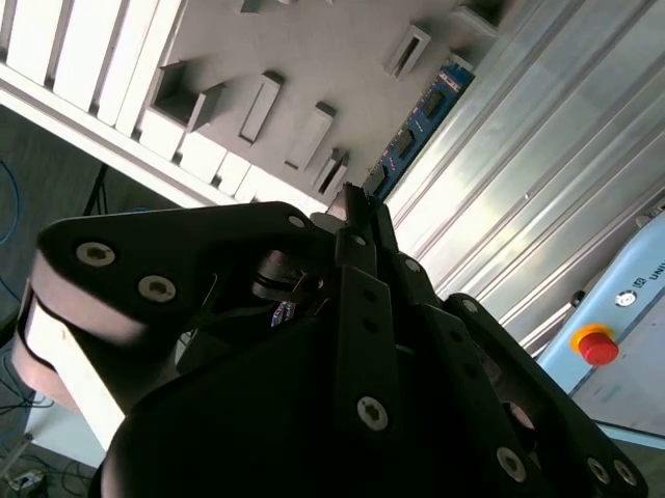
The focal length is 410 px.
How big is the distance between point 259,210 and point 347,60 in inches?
9.38

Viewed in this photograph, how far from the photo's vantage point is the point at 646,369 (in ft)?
1.31

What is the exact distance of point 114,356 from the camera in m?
0.07

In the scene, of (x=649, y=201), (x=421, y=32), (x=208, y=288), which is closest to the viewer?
(x=208, y=288)

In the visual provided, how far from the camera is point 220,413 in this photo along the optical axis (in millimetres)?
63

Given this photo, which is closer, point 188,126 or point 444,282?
point 188,126

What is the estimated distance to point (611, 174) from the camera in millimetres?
341

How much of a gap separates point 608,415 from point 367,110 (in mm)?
407

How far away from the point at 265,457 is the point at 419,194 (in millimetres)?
326

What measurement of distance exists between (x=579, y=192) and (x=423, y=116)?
0.890 ft

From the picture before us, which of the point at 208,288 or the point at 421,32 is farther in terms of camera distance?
the point at 421,32

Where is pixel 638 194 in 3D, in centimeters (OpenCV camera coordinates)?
(26.3, -4.4, 34.8)

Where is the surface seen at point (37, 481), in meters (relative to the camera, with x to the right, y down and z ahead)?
(-1.528, 1.234, 2.124)

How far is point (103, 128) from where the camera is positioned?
361mm

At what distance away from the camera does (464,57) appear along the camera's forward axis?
30.3 cm

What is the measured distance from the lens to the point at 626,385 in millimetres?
410

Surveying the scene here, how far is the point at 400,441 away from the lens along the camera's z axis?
6.5 cm

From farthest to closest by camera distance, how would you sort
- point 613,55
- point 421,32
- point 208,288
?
point 613,55 → point 421,32 → point 208,288

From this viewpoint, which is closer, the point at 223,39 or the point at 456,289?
the point at 223,39

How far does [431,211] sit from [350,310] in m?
0.30

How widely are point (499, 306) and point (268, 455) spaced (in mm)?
400

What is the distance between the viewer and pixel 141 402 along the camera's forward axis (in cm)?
6.1

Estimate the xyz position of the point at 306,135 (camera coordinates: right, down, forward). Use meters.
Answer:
(-0.020, -0.089, 0.332)
